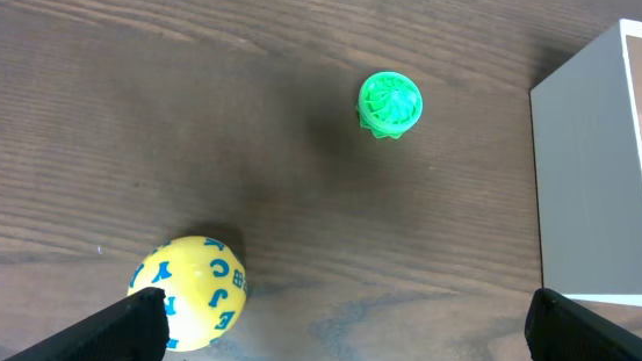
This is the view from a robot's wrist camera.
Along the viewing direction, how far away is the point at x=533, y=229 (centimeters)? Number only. 30.4
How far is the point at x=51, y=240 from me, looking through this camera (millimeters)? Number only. 263
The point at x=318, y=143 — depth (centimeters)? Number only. 30.4
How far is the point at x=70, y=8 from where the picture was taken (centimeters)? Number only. 31.3
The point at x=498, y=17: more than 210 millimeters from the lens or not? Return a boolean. True
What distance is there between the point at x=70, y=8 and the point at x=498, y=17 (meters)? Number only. 0.385
